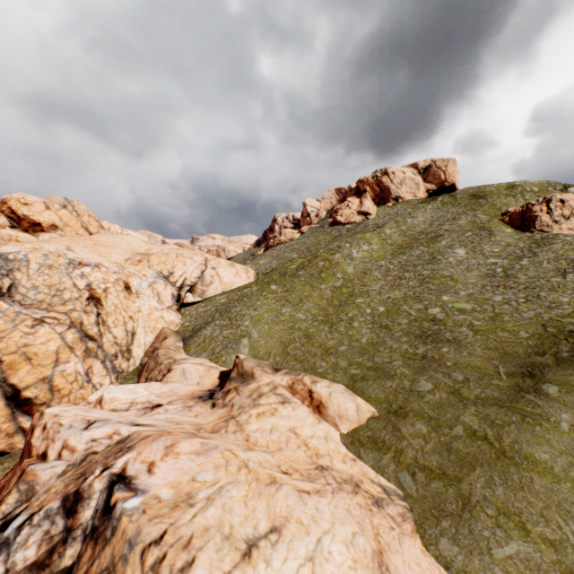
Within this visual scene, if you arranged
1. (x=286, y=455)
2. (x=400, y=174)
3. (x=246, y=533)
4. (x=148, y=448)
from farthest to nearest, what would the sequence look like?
(x=400, y=174)
(x=286, y=455)
(x=148, y=448)
(x=246, y=533)

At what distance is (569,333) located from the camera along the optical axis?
20766 mm

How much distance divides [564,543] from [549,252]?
3819 cm

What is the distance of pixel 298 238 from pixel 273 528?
7472 cm

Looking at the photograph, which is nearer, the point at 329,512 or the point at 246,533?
the point at 246,533

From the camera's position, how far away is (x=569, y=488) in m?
11.5

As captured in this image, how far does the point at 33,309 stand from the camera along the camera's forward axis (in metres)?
23.1

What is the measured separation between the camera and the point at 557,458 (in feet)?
41.6

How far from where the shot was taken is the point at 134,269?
3650 centimetres

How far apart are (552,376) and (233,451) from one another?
1904cm

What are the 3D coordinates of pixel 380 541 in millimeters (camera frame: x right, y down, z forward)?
(3123, 8472, 9562)

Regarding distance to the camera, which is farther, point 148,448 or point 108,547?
point 148,448

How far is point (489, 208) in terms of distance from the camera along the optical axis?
59344 mm

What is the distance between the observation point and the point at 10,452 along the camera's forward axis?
2116 centimetres

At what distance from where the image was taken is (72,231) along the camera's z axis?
147 ft

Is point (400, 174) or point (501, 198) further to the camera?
point (400, 174)

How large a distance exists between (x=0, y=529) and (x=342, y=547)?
33.9 feet

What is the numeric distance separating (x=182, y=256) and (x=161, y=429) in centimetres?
3254

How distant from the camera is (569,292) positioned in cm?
2664

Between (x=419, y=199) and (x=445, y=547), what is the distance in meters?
76.5

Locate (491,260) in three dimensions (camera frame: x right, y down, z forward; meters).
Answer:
(27.86, -3.61, 39.19)

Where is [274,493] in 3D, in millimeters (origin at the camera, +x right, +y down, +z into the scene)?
(-369, 6297, 8742)

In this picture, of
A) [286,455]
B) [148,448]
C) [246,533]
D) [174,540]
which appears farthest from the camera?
[286,455]
